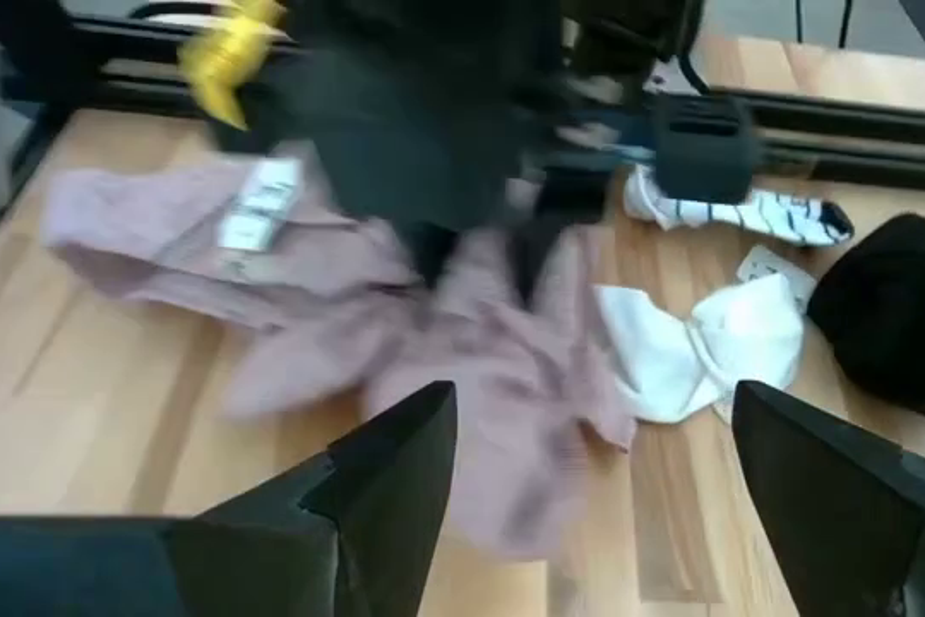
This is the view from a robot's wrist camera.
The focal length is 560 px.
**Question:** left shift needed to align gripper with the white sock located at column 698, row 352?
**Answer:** No.

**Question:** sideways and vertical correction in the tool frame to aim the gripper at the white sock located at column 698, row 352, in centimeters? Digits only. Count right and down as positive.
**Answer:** (7.8, 7.7)

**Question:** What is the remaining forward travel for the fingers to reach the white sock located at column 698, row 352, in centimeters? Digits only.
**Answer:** 19.2

